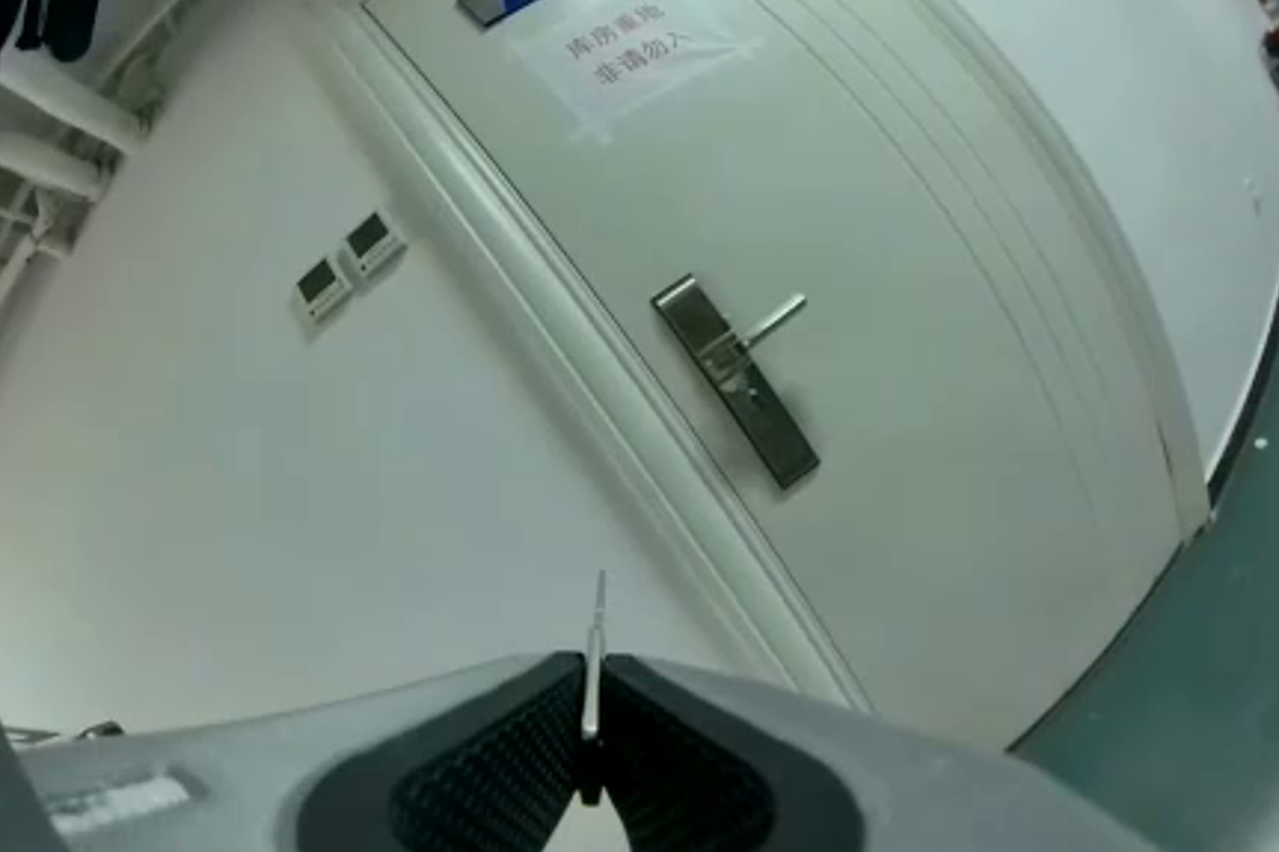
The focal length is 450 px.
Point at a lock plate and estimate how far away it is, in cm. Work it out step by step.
Pixel: (737, 381)
Edge pixels: (671, 285), (804, 477)
Apparent size = sqrt((804 - 671)**2 + (477 - 285)**2) = 234 px
Actual size ~ 33.1 cm
Depth = focal length * actual size / apparent size = 450 * 33.1 / 234 = 63.7 cm
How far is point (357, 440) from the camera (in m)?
0.625
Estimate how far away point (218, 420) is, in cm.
63.5
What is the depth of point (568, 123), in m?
0.608
